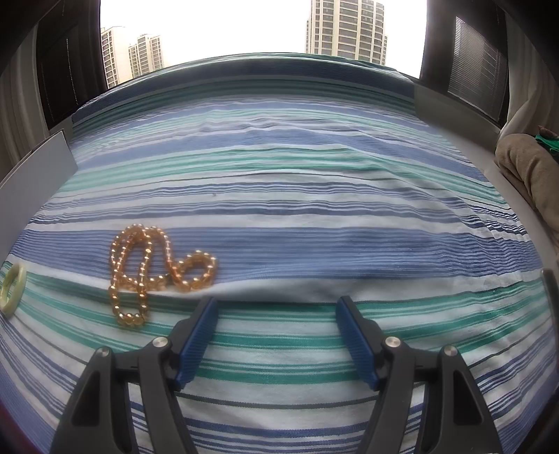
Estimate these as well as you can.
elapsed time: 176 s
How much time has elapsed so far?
176 seconds have elapsed.
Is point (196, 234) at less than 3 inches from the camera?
nope
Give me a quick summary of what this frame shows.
A two-fingered gripper is over a striped cloth surface with a string of gold-coloured beads on it and tall buildings visible through a window behind.
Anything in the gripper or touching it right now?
nothing between the fingers
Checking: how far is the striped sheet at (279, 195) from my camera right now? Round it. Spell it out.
seven inches
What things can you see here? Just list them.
gold bead string, striped cloth, pale green ring, white box-like object, brown fabric, curtains, window, tall buildings, gripper fingers
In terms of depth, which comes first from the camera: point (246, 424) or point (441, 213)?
point (246, 424)
